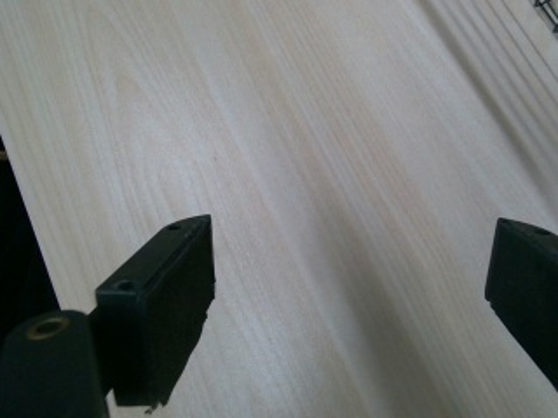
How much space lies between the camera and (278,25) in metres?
0.174

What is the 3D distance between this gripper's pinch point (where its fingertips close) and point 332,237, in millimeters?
45

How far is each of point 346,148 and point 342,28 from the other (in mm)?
55

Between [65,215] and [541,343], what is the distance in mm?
194

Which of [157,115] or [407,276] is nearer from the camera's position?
[407,276]

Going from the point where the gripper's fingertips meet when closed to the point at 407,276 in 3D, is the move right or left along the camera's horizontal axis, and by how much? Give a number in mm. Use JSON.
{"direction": "right", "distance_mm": 32}

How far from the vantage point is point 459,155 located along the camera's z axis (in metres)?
0.147

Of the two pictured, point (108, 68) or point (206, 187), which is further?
point (108, 68)

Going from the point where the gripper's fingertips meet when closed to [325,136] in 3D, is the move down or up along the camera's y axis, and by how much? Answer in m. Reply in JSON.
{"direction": "up", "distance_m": 0.037}

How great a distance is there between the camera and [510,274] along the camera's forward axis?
0.085m

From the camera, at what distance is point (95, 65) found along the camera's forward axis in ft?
0.641

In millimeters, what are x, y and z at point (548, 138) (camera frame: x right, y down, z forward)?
(106, -28, 139)

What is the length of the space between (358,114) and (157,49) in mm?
103

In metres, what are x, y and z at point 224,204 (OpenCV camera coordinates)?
(-0.024, -0.002, 0.169)

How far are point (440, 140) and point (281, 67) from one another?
7.7 cm

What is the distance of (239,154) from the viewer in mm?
170

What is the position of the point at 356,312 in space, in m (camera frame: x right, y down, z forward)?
(0.031, 0.041, 0.149)

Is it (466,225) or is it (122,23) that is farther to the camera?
(122,23)

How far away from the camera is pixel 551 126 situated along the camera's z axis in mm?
139

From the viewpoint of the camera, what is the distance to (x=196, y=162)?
17.5 cm

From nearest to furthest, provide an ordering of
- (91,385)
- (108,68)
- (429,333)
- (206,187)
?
(91,385), (429,333), (206,187), (108,68)

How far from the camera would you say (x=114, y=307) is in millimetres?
66

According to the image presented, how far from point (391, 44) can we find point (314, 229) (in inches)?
3.41

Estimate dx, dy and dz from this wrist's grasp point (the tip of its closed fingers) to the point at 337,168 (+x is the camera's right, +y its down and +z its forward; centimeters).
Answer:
(0.6, -2.4, 4.8)

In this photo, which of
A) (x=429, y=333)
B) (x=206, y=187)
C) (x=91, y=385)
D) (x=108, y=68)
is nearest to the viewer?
(x=91, y=385)

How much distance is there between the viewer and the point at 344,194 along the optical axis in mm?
157

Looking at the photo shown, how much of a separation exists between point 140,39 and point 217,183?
0.279ft
